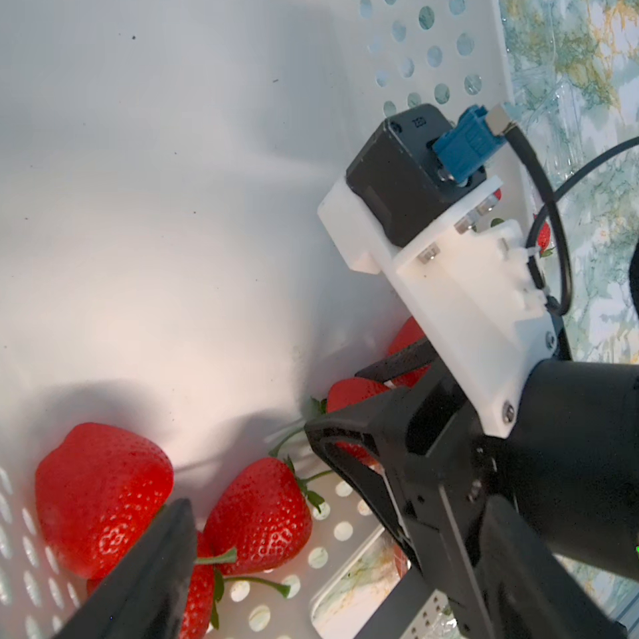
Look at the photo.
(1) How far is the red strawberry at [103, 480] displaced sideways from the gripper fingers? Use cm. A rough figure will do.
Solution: left by 8 cm
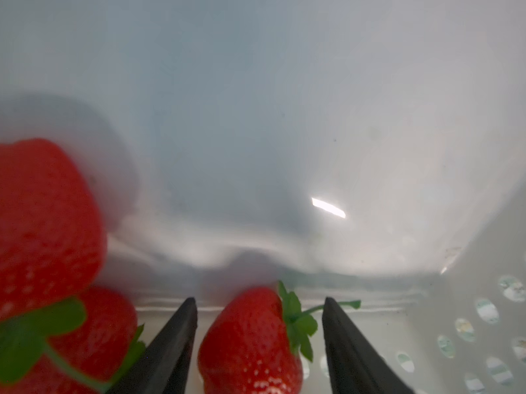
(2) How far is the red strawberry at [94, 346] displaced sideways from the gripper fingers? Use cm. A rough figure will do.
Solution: left by 5 cm
